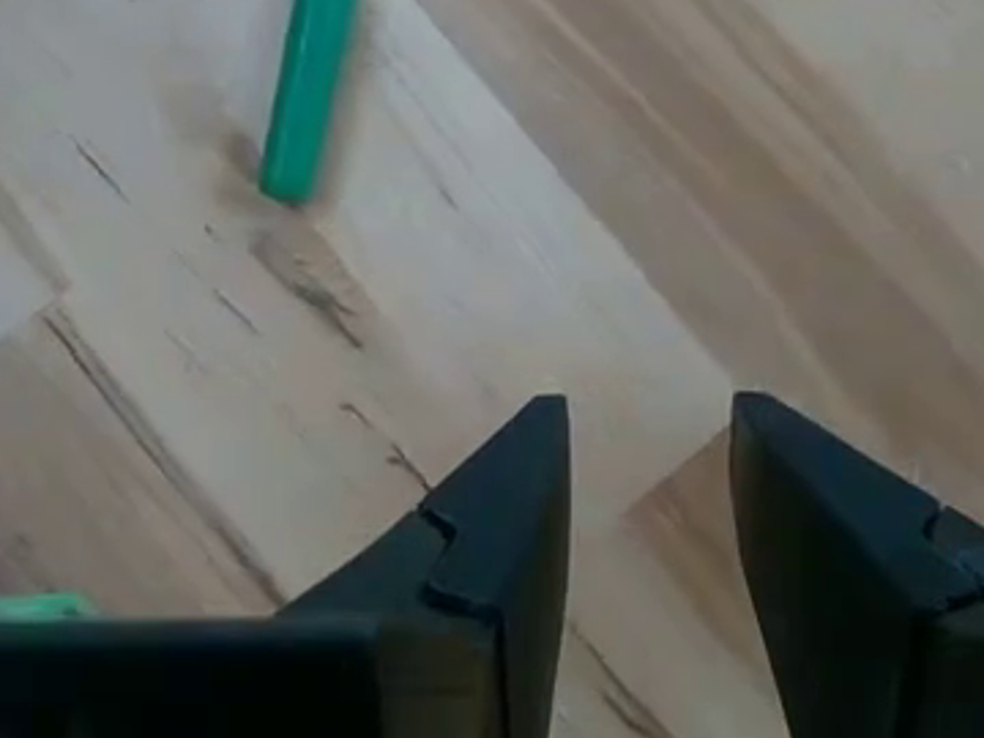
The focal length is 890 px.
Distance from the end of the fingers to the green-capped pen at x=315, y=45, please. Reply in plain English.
Distance from the claw tips to the green-capped pen at x=315, y=45 is estimated at 0.106 metres.
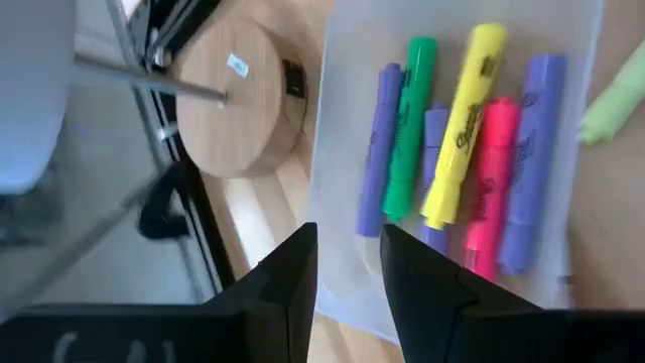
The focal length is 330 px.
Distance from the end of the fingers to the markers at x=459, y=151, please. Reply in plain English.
Distance from the claw tips to the markers at x=459, y=151 is estimated at 0.108 metres.
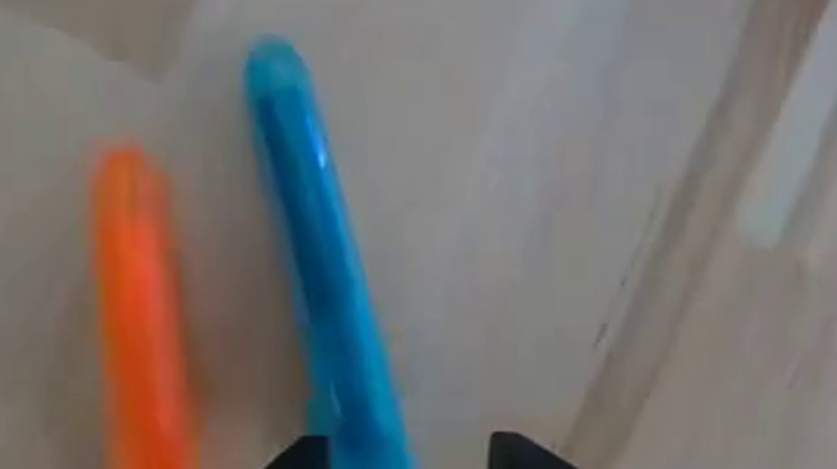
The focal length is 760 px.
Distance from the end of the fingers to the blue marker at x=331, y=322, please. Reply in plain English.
Distance from the claw tips to the blue marker at x=331, y=322 is estimated at 0.024 metres.
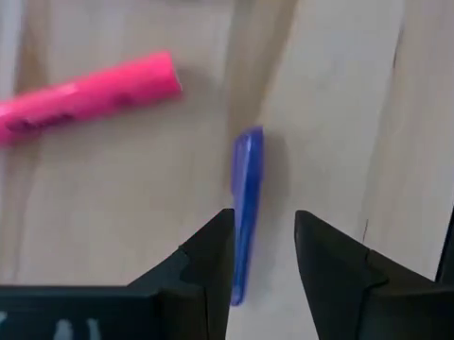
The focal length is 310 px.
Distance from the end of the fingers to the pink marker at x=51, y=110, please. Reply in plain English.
Distance from the claw tips to the pink marker at x=51, y=110 is estimated at 0.103 metres.
